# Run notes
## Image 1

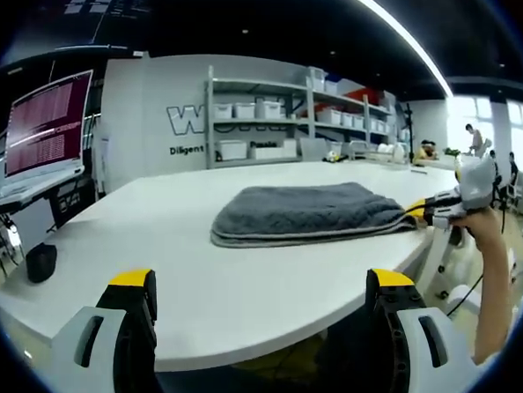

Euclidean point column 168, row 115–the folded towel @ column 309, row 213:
286 cm
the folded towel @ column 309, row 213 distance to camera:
30 cm
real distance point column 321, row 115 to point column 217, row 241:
343 cm
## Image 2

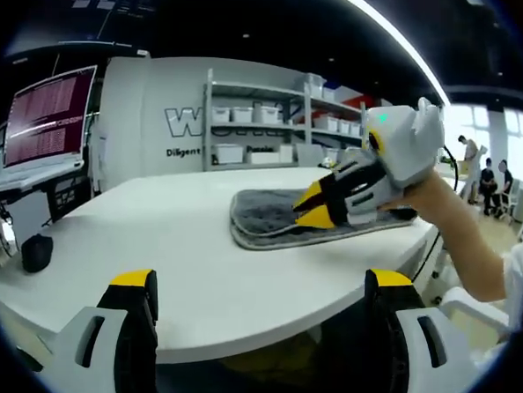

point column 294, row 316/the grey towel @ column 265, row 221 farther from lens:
the grey towel @ column 265, row 221
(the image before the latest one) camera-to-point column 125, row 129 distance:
201 cm
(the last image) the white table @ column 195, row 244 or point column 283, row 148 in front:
the white table @ column 195, row 244
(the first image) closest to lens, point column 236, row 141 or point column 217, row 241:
point column 217, row 241
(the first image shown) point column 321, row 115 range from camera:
308 cm
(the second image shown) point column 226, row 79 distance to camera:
264 cm
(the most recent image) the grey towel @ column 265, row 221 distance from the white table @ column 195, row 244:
11 cm
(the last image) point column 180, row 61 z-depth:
224 cm
